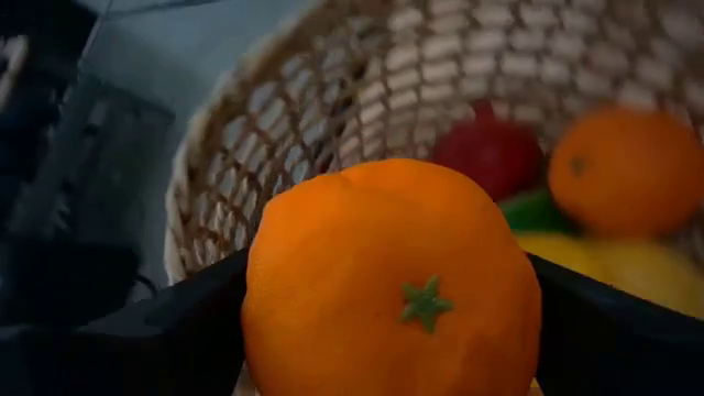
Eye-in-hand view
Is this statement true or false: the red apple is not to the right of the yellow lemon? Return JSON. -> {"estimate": "true"}
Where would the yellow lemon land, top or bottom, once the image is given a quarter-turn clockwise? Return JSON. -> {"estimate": "bottom"}
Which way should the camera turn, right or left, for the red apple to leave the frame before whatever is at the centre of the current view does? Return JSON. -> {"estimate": "left"}
